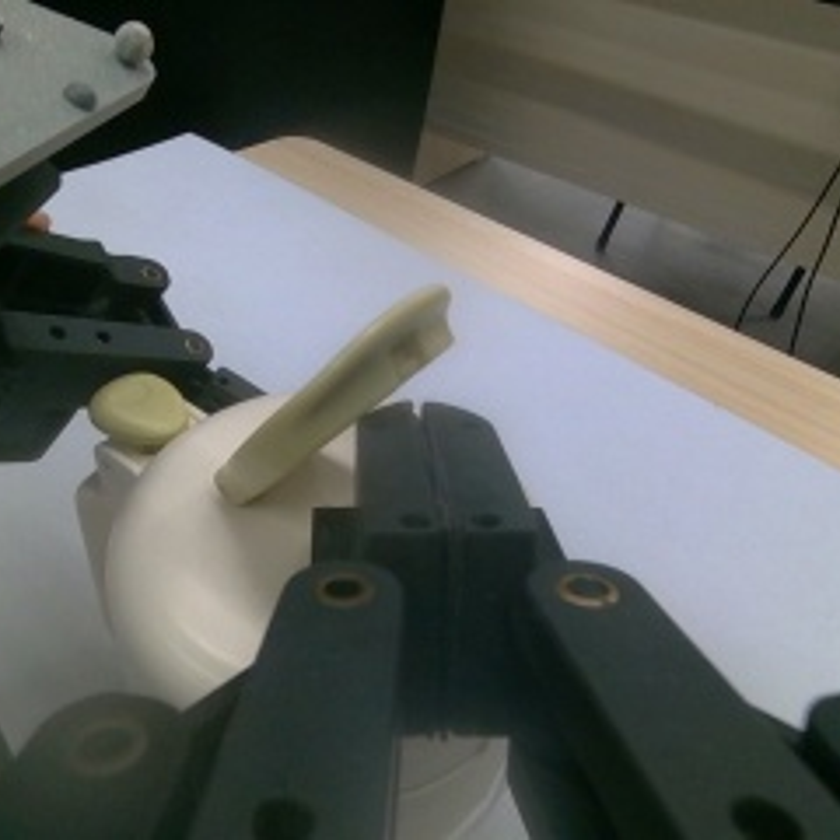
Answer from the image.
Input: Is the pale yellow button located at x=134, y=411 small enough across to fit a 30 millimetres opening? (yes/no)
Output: Yes
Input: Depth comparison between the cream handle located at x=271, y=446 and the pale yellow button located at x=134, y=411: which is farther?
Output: The pale yellow button, by depth.
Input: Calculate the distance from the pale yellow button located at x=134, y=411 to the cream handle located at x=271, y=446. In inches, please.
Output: Approximately 1.8 inches.
